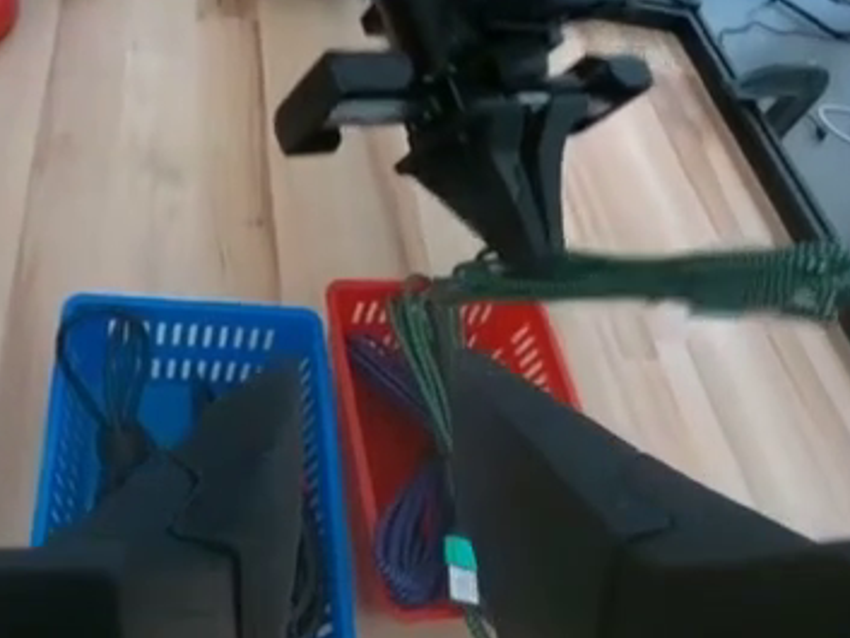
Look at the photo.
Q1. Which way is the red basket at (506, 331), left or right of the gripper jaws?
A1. right

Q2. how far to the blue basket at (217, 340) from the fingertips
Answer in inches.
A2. 10.1 inches

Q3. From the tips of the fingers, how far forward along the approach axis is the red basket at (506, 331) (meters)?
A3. 0.267 meters

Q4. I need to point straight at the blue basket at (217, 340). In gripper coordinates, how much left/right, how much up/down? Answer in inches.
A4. left 2.1 inches, down 4.2 inches

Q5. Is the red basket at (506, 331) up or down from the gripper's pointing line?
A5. down

